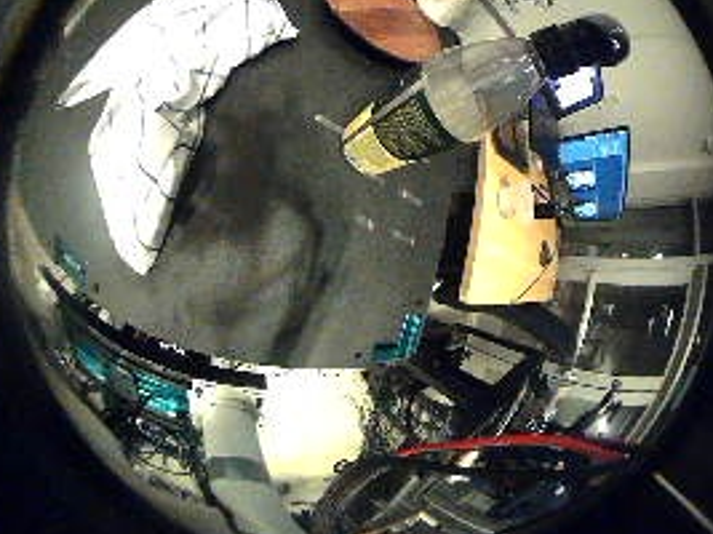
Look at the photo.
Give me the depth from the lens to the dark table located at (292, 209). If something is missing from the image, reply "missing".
Looks like 0.218 meters.
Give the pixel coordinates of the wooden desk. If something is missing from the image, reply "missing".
(519, 236)
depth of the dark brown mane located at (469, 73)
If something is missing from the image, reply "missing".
missing
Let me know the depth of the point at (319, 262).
Roughly 0.245 meters.
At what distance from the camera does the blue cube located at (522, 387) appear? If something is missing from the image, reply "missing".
missing
